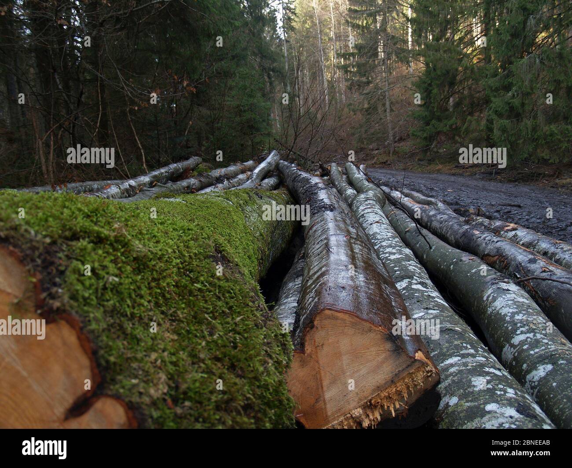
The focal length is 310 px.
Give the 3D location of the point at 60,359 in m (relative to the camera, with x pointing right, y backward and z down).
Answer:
(-0.63, -0.87, 0.35)

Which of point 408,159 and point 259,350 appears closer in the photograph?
point 259,350

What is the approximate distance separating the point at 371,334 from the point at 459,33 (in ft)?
65.3

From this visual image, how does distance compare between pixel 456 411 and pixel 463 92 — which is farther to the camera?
pixel 463 92

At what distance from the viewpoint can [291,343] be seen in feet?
5.34

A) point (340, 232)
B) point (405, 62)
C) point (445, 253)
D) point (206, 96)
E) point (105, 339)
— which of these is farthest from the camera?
point (405, 62)

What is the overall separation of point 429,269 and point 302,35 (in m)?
22.8

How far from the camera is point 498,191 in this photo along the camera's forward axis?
29.7ft

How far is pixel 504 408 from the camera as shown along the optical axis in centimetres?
158

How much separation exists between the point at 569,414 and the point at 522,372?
0.39m

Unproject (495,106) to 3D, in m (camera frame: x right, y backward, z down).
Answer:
(7.04, -10.52, -4.29)

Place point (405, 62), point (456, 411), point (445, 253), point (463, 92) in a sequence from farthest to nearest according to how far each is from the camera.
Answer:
point (405, 62) > point (463, 92) > point (445, 253) > point (456, 411)

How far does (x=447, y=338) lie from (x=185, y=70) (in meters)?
10.3

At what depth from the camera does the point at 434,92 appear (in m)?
15.3

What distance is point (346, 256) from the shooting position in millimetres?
2305

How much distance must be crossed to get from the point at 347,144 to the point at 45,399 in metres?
22.5

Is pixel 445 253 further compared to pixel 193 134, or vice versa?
pixel 193 134

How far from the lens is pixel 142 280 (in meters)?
1.21

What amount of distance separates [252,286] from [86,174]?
8152 millimetres

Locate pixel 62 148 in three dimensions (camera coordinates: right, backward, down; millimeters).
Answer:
(-6044, -8477, -2304)

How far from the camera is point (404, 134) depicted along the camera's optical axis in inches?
852

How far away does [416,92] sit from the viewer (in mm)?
17094

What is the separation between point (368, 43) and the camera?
20688mm
